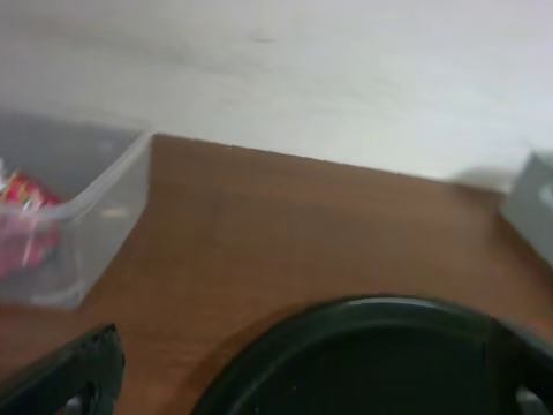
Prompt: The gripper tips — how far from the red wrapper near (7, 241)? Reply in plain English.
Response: The red wrapper near (7, 241) lies roughly 23.8 centimeters from the fingertips.

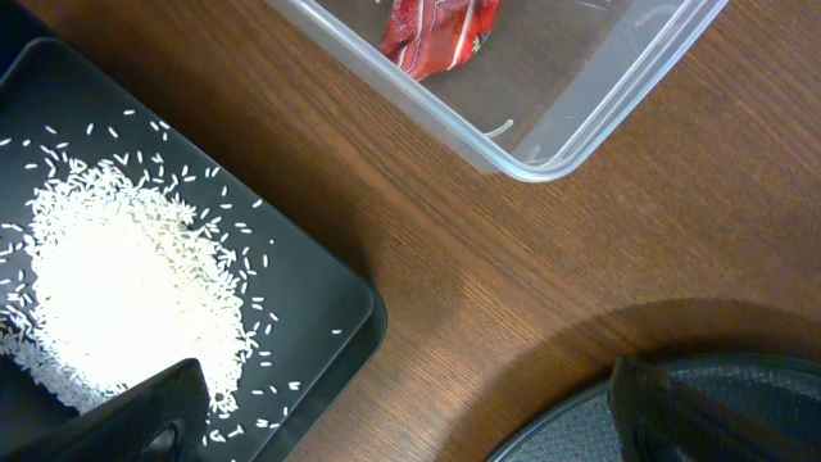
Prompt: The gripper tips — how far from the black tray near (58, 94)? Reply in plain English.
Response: The black tray near (58, 94) lies roughly 27.0 centimeters from the fingertips.

